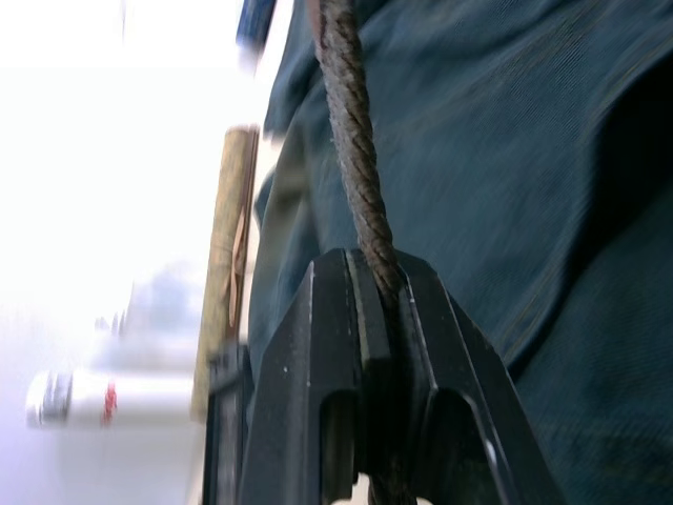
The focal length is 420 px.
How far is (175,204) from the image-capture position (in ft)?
2.044

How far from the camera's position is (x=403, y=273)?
0.073 metres

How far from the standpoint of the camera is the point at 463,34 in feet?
0.654

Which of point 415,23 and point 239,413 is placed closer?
point 415,23

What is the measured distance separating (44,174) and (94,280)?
0.161 m

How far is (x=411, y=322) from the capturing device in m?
0.065

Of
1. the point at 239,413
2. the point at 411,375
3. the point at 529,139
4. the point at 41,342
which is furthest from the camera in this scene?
the point at 41,342

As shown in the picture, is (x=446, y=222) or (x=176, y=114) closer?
(x=446, y=222)

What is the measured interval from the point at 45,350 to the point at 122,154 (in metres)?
0.293

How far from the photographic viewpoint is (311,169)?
1.023 feet

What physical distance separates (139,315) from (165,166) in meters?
0.225

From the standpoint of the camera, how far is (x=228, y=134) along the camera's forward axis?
59.1cm

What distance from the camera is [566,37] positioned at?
0.150 m

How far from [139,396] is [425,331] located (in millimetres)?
557

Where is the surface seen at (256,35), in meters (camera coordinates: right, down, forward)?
(-0.112, -0.317, 0.617)

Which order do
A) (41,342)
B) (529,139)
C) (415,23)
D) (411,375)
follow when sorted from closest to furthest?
1. (411,375)
2. (529,139)
3. (415,23)
4. (41,342)

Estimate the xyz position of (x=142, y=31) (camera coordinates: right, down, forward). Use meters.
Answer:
(-0.280, -0.322, 0.614)

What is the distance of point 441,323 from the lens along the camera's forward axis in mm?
64

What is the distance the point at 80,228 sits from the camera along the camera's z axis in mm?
585

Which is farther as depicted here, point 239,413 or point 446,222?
point 239,413

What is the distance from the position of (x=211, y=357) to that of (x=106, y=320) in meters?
0.203

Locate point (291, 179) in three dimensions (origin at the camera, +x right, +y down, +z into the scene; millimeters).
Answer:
(-31, -54, 328)

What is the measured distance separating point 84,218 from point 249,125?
0.276 m
